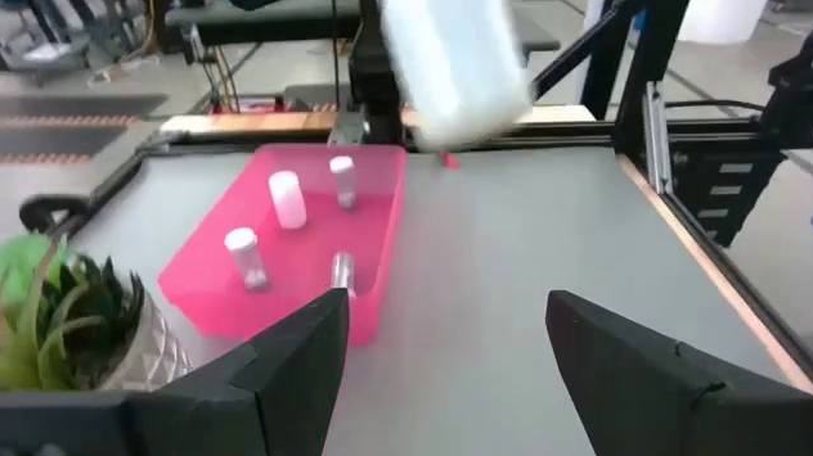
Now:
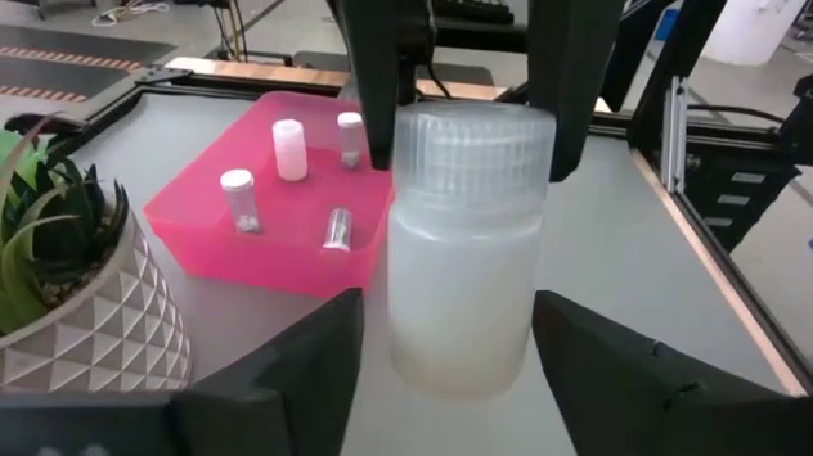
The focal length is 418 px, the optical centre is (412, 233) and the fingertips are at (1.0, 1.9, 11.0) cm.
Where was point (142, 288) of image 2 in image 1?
[164, 364]
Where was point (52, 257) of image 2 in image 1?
[80, 347]
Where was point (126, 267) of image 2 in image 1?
[148, 349]
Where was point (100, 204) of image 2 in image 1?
[119, 293]
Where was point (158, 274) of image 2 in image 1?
[177, 345]
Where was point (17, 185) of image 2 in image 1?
[46, 290]
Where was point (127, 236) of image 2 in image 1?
[146, 319]
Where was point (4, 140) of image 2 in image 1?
[29, 247]
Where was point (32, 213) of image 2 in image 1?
[61, 313]
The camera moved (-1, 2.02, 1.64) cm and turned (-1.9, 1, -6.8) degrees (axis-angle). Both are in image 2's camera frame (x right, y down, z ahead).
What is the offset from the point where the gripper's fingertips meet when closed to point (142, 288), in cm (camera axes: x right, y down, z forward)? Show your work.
Same point in image 1: (164, 364)
Lens distortion: small
Corrected for the turn = (164, 364) rotated by (1.9, -1, 6.8) degrees = (143, 320)
Shift in y = 320 − 288 = 32 px
Pixels from centre = 320 − 233 = 87 px
Depth = (focal length × move down − pixels from centre × move ahead) ÷ shift = (418 × 2.02 − 87 × 1.64) ÷ 32 = (844.36 − 142.68) ÷ 32 = 701.68 ÷ 32 = 21.9 cm
Right of the camera ≈ -14.3 cm
Down from the camera ≈ 2.9 cm
Offset = (right, down, depth) − fingertips = (-14.3, 2.9, 21.9) − (1.0, 1.9, 11.0) = (-15.3, 1.0, 10.9) cm
Between the fingers? no
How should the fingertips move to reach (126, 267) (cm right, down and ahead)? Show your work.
Same point in image 1: (148, 349)
Lens distortion: small
Corrected for the turn = (148, 349) rotated by (1.9, -1, 6.8) degrees = (129, 303)
Shift in y = 303 − 267 = 36 px
Pixels from centre = 303 − 233 = 70 px
Depth = (focal length × move down − pixels from centre × move ahead) ÷ shift = (418 × 2.02 − 70 × 1.64) ÷ 36 = (844.36 − 114.8) ÷ 36 = 729.56 ÷ 36 = 20.3 cm
Right of the camera ≈ -14.1 cm
Down from the camera ≈ 1.7 cm
Offset = (right, down, depth) − fingertips = (-14.1, 1.7, 20.3) − (1.0, 1.9, 11.0) = (-15.1, -0.2, 9.3) cm
Between the fingers? no
